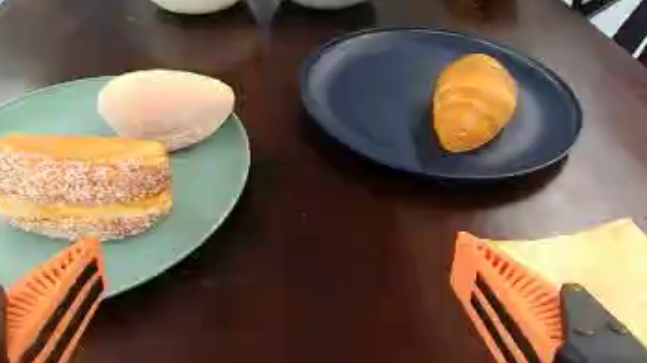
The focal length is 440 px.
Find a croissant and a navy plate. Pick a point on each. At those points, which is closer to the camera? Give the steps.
Croissant: at (473, 110), depth ~ 36.2 cm
Navy plate: at (366, 86), depth ~ 44.4 cm
Depths: 36.2 < 44.4
Closer: croissant
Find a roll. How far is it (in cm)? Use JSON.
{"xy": [58, 187], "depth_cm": 27.1}
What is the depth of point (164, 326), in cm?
25.8
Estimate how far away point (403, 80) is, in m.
0.453
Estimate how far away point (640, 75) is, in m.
0.467
